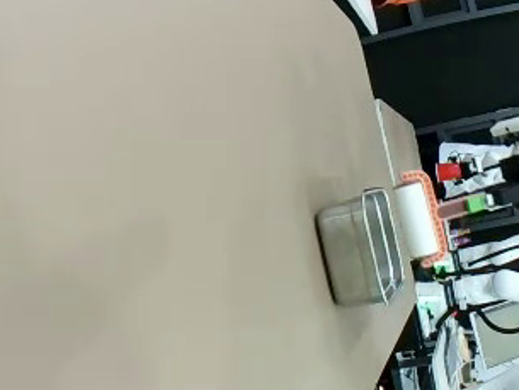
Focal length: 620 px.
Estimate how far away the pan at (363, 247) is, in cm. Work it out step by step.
Physical span ≈ 10.8 cm
Edges: (349, 202), (374, 304)
Span in pixels = sqrt((374 - 349)^2 + (304 - 202)^2) = 105 px
Distance = focal length * physical span / span in pixels = 620 * 10.8 / 105 = 63.8 cm
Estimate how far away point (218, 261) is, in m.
0.408
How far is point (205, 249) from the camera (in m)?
0.393
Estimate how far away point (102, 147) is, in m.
0.297
